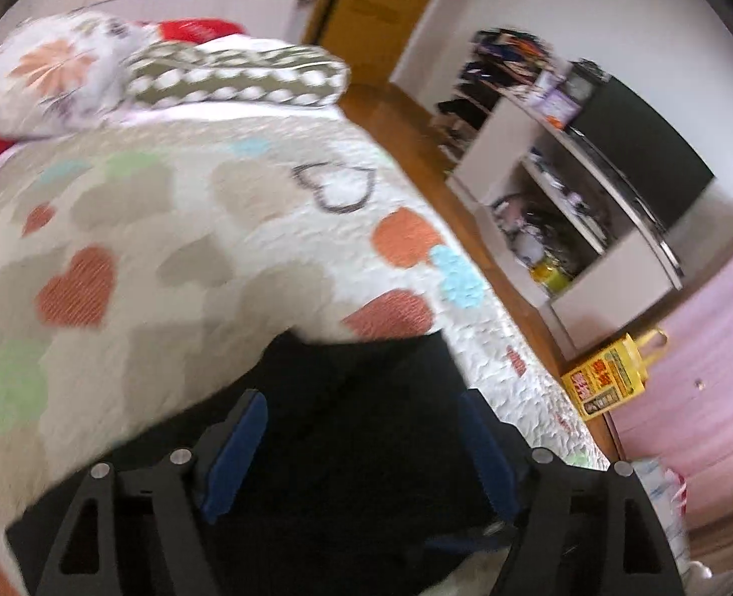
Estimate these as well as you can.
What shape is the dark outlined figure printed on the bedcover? a heart
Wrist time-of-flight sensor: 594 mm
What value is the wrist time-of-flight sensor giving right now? The wrist time-of-flight sensor reads 594 mm.
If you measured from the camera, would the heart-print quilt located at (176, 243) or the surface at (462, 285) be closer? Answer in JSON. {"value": "heart-print quilt located at (176, 243)"}
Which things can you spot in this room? bed, quilt, pillows, black cloth, cabinet, dark flat screen, yellow bag, pink curtain
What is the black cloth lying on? the patterned quilt on the bed
